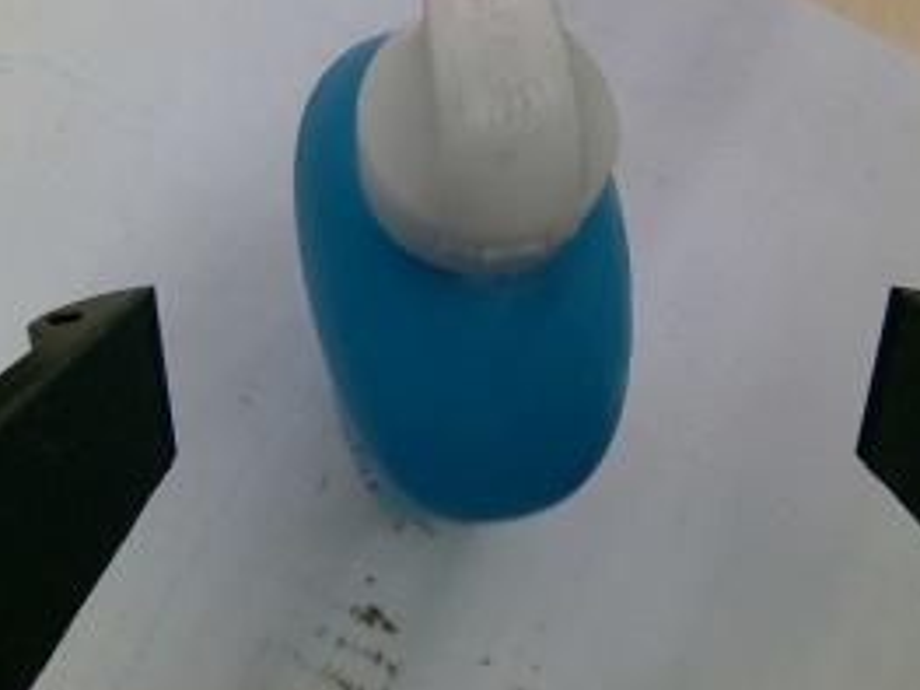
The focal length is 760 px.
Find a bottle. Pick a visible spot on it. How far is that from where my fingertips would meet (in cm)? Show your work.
Where the fingertips would meet: pixel (512, 352), depth: about 11.4 cm
Bottle: pixel (456, 194), depth: about 8.6 cm
Ahead = object depth - fingertip depth = 8.6 - 11.4 = -2.8 cm
Right of the fingertips: about -0.9 cm
Down from the fingertips: about -2.0 cm
Total distance = sqrt(ahead^2 + right^2 + down^2) = sqrt((-2.8)^2 + (-0.9)^2 + (-2.0)^2) = 3.6 cm
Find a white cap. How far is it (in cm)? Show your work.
Pixel: (487, 120)
Edge pixels: (406, 248), (559, 18)
Span in pixels = sqrt((559 - 406)^2 + (248 - 18)^2) = 276 px
True span: about 3.2 cm
Depth = focal length * true span / span in pixels = 760 * 3.2 / 276 = 8.8 cm
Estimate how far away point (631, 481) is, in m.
0.272
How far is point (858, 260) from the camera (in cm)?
30.4
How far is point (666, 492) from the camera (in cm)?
27.2
